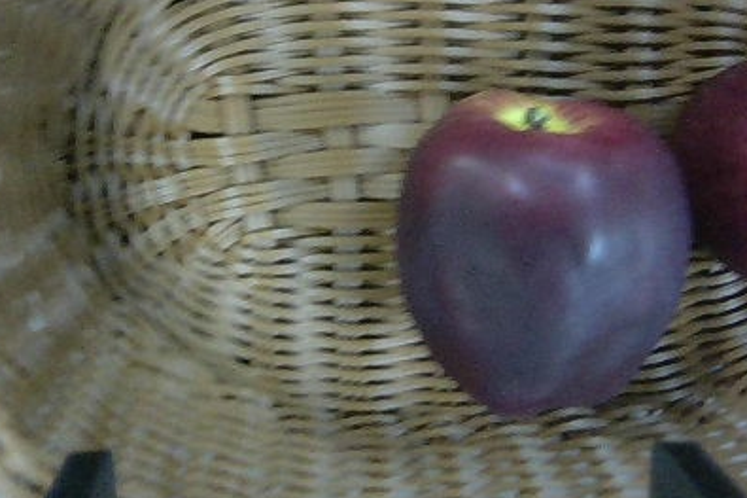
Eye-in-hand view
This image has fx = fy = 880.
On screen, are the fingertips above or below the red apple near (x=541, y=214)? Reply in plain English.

In the image, the fingertips are below the red apple near (x=541, y=214).

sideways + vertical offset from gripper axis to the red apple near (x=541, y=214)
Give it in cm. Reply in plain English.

Needs 4.6cm to the right and 3.4cm up to point at the red apple near (x=541, y=214).

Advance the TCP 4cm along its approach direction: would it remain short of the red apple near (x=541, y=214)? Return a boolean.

true

